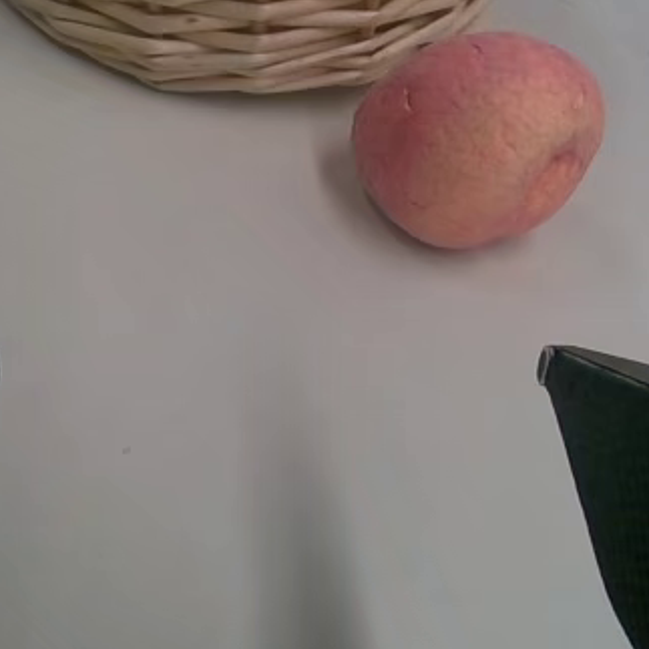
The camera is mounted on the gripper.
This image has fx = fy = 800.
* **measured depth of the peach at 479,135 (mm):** 195
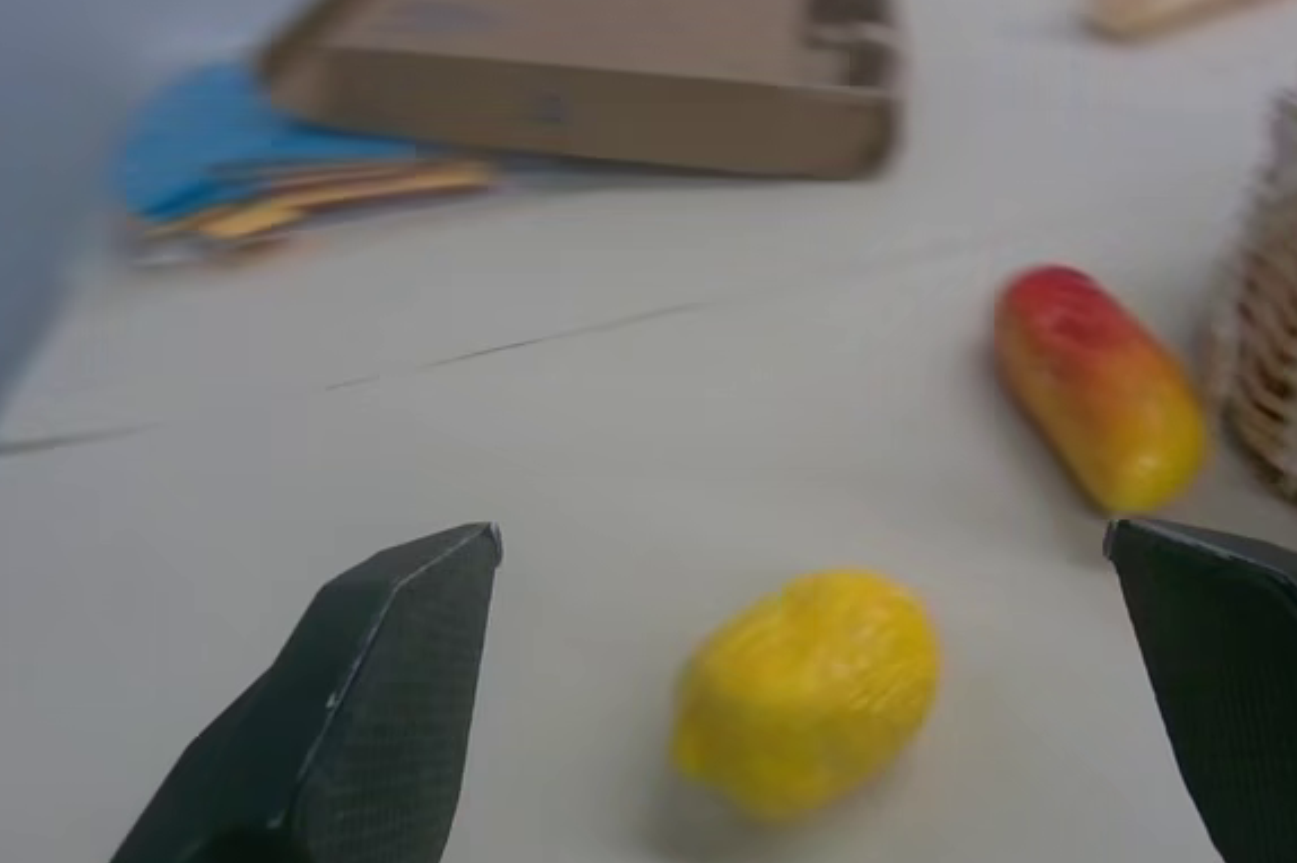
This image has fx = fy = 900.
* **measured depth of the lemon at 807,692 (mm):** 203
